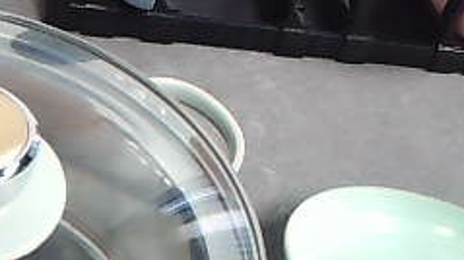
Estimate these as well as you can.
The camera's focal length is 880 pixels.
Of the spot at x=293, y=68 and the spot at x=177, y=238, the spot at x=293, y=68 is lower.
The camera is 0.411 m above the tabletop.
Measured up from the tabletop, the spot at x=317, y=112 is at 0.000 m.
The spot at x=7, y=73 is 0.129 m above the tabletop.
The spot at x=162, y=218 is 0.102 m above the tabletop.
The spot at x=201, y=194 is 0.127 m above the tabletop.
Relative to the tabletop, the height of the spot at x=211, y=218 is 0.127 m.
